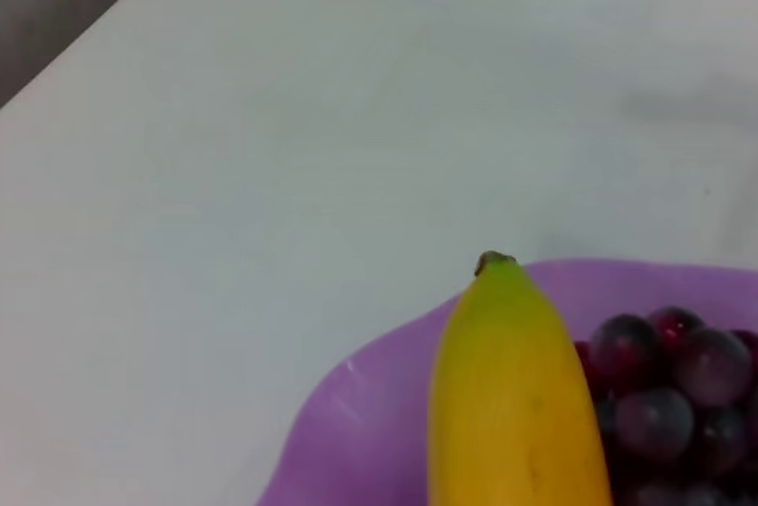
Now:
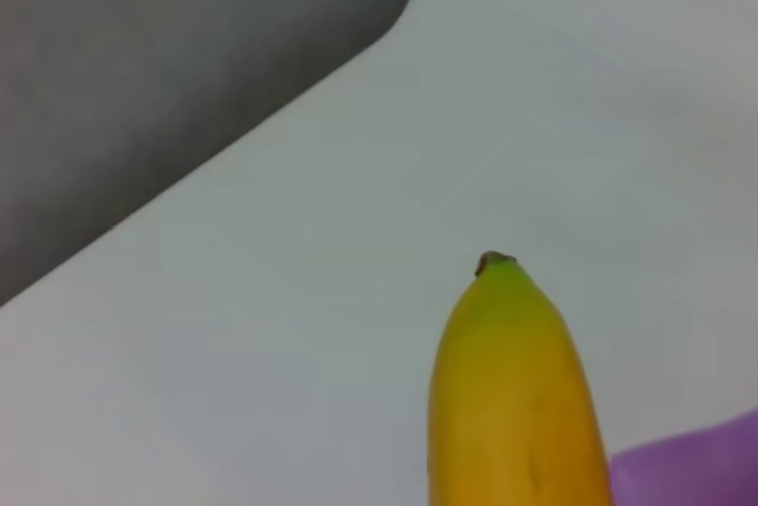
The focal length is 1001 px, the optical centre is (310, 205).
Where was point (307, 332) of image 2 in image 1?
[77, 291]
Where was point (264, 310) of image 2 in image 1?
[34, 278]
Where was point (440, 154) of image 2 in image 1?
[193, 95]
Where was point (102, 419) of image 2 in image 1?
out of view
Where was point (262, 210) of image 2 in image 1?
[25, 178]
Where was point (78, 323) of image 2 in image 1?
out of view
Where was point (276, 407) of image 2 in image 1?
[52, 371]
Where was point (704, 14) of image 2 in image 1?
out of view
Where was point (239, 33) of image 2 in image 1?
out of view
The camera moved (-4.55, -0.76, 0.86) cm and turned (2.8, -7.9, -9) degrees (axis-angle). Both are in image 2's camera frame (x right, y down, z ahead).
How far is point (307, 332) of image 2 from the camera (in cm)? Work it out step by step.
In image 1: (77, 291)
Lens distortion: small
With the camera's turn undone = (77, 291) rotated by (-2.8, 7.9, 9) degrees = (204, 312)
Parallax in x = 204 - 307 = -103 px
Pixels from centre = 204 - 310 = -106 px
Depth = (focal length * move right - pixels from centre * move ahead) / parallax = (1001 * (-4.55) - (-106) * 0.86) / (-103) = (-4554.55 - (-91.16)) / (-103) = -4463.39 / (-103) = 43.3 cm
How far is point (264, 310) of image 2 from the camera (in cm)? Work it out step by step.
In image 1: (34, 278)
Lens distortion: small
With the camera's turn undone = (34, 278) rotated by (-2.8, 7.9, 9) degrees = (165, 292)
Parallax in x = 165 - 264 = -99 px
Pixels from centre = 165 - 310 = -145 px
Depth = (focal length * move right - pixels from centre * move ahead) / parallax = (1001 * (-4.55) - (-145) * 0.86) / (-99) = (-4554.55 - (-124.7)) / (-99) = -4429.85 / (-99) = 44.7 cm
